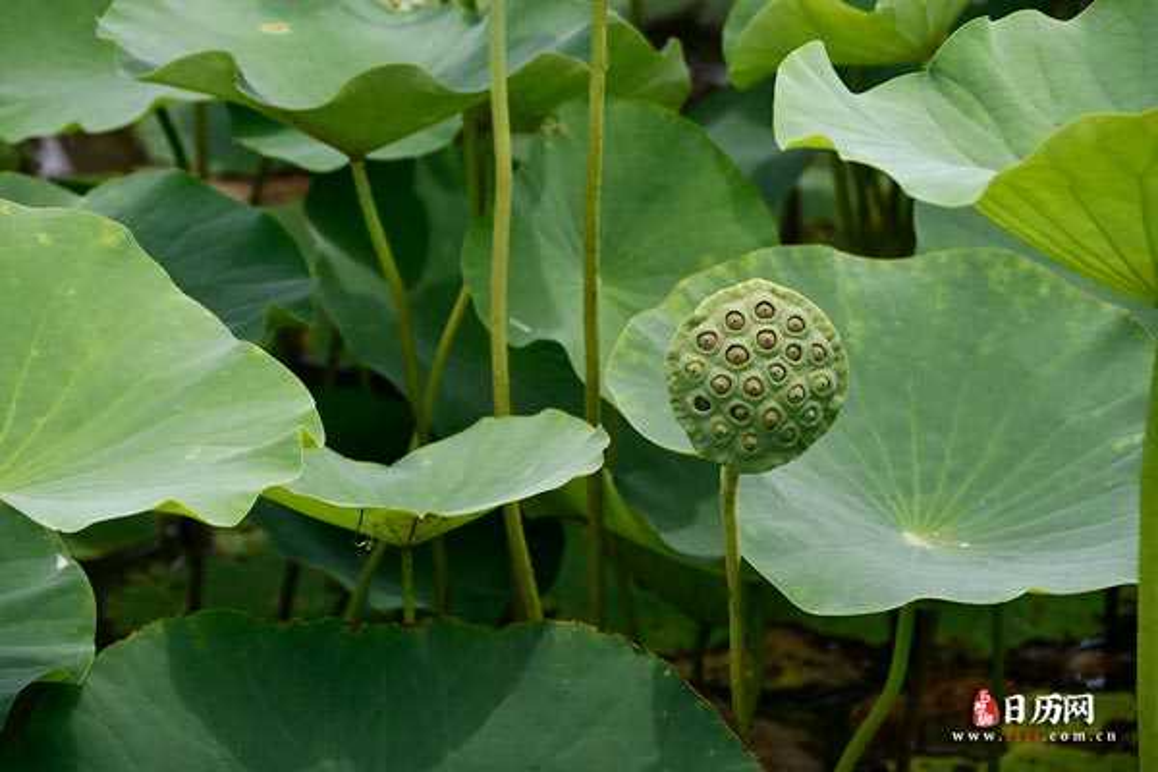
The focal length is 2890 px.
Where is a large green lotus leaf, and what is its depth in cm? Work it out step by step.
Position in the image: (937, 433)
Edges: (608, 386), (1137, 460)
Span in the image = √((1137 - 608)² + (460 - 386)²) = 534 px
Actual span ≈ 33.0 cm
Depth = focal length × actual span / span in the image = 2890 × 33.0 / 534 = 178.6 cm
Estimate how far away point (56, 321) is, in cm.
171.6
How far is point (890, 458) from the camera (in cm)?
178.2
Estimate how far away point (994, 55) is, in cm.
177.0
